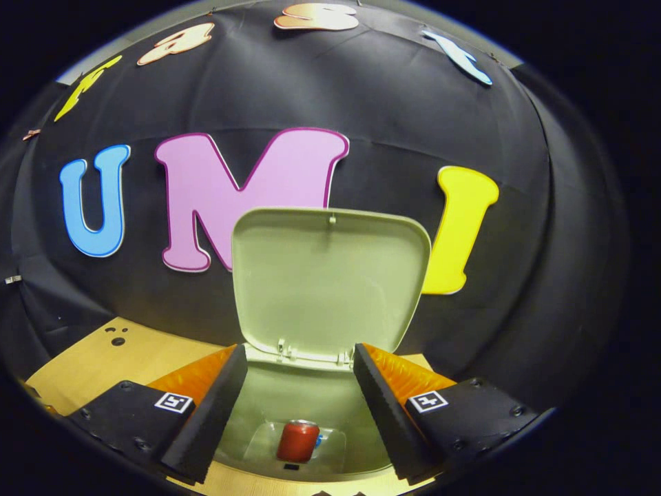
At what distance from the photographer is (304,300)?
20.9 cm

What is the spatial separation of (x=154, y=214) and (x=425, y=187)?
0.51 metres

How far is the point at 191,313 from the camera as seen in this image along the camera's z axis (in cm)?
45.3

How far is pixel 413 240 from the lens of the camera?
18.8cm

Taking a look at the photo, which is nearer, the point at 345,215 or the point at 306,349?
the point at 345,215

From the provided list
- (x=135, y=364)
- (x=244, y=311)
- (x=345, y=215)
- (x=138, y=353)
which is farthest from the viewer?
(x=138, y=353)

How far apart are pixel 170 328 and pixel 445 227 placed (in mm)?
786

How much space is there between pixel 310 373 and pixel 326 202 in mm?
279

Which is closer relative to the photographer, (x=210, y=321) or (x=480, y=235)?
(x=480, y=235)

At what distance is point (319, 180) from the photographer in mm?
329

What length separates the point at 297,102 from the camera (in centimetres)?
28.4

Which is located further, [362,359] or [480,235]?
[480,235]

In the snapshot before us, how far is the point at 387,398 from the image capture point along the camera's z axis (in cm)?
7.4

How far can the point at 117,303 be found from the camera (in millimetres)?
449

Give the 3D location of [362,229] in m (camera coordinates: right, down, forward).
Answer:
(0.027, -0.017, 0.186)

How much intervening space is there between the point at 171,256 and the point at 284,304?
32.3 centimetres

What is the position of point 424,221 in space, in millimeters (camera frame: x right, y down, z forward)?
(169, -54, 369)

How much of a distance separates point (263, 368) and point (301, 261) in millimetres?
167

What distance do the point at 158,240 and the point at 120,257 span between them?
0.546 ft

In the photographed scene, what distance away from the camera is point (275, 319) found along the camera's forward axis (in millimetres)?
216

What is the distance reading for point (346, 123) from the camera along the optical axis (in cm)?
30.1

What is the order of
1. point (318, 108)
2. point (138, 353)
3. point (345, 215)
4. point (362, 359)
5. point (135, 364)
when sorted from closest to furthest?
point (362, 359), point (345, 215), point (318, 108), point (135, 364), point (138, 353)

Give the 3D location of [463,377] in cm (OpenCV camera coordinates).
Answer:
(51.5, 51.9, 56.1)
